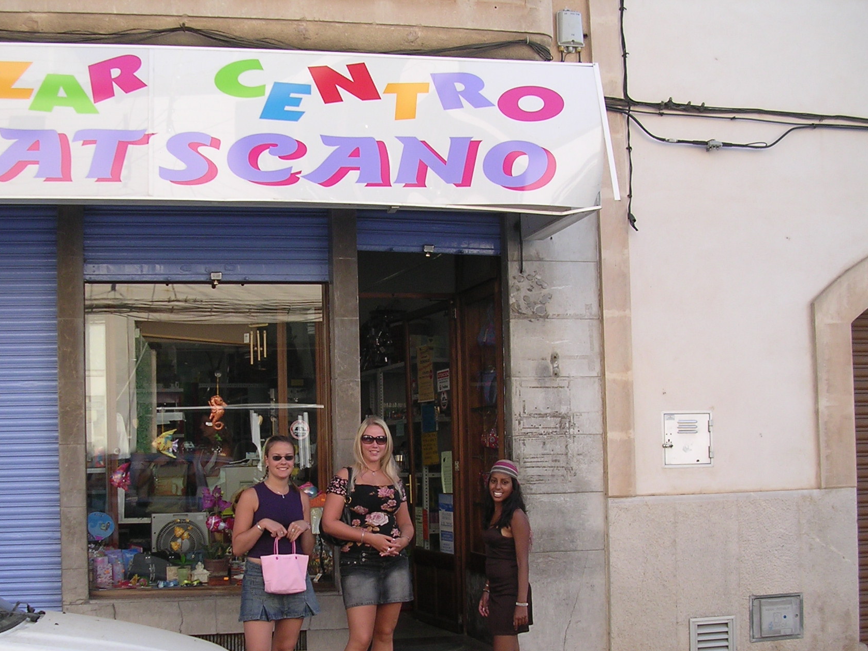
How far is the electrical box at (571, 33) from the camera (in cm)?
738.8
